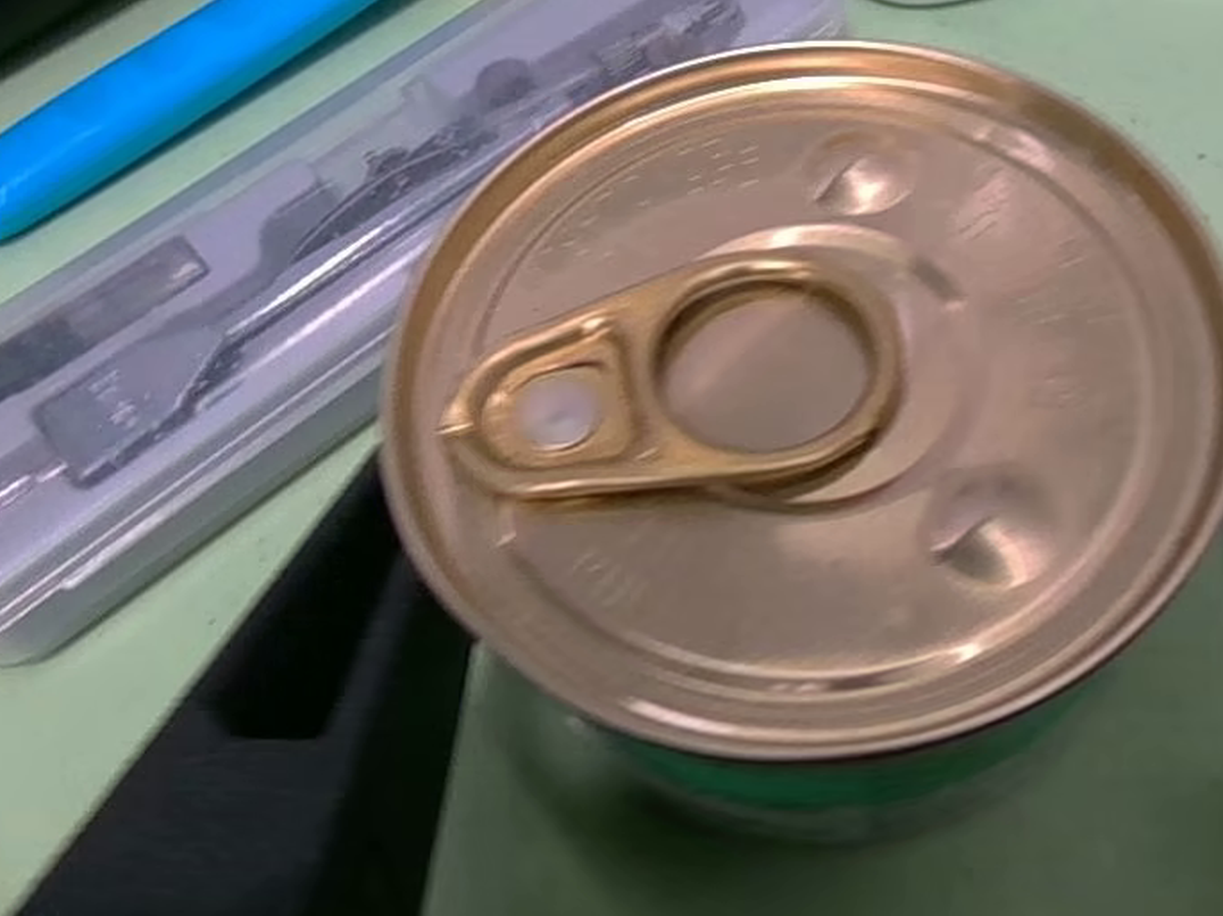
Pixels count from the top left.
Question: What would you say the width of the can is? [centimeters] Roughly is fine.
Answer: About 7 cm

